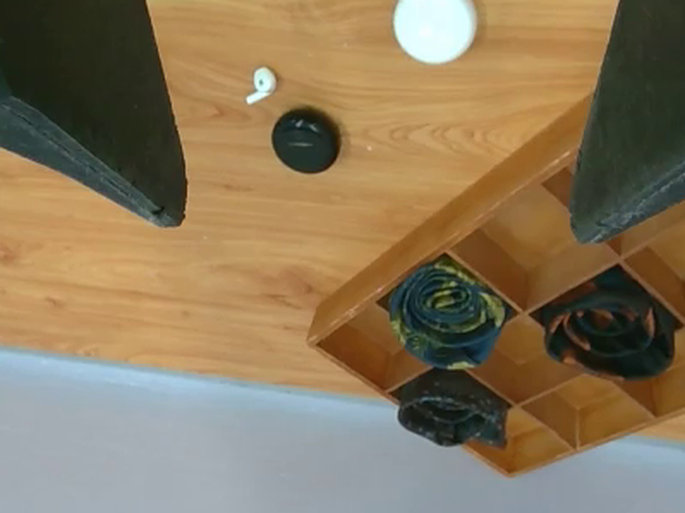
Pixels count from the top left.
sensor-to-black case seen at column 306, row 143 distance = 18.8 inches
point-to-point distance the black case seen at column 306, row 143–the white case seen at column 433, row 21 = 5.0 inches
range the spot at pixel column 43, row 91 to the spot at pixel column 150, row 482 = 26.3 inches
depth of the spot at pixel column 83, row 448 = 28.4 inches
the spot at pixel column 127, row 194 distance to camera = 4.8 inches
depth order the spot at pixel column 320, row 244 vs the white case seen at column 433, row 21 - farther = the spot at pixel column 320, row 244
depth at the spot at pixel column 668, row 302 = 18.0 inches
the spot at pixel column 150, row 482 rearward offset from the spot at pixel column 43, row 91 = 23.5 inches
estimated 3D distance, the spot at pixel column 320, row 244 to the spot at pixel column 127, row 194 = 17.5 inches
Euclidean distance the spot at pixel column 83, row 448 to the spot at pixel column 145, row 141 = 26.8 inches
